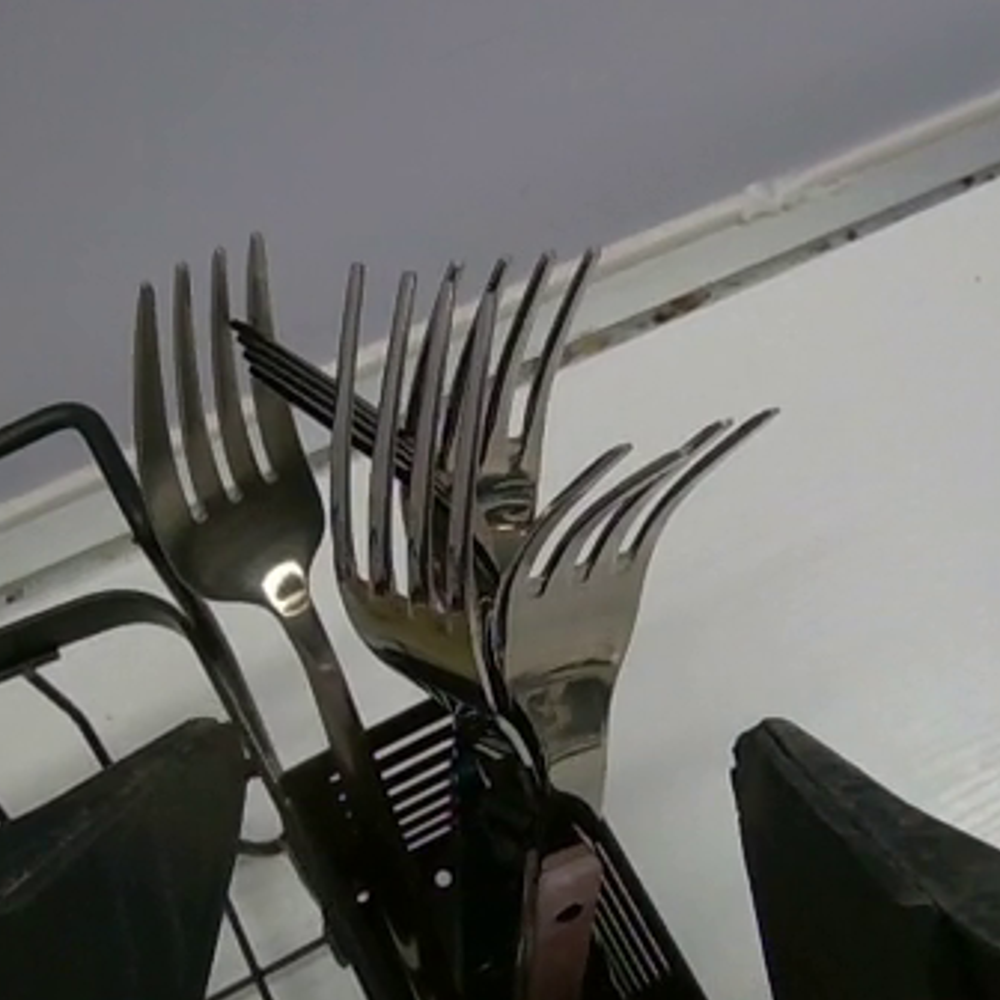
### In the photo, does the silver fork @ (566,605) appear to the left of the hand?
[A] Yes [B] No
B

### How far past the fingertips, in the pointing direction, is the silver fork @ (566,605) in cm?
2.6cm

